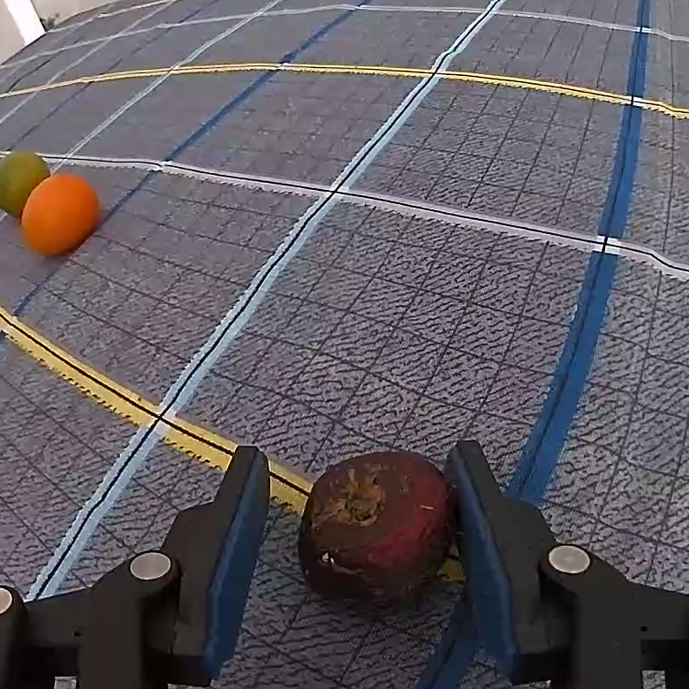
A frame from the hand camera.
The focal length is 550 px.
Q1. Is it untrue that the green tomato at (18, 181) is not left of the dark red-brown fruit at (376, 530)?
A1. yes

Q2. Hauling the dark red-brown fruit at (376, 530) over to the green tomato at (18, 181), which side of the dark red-brown fruit at (376, 530) is the leading side, left or right?
A2. left

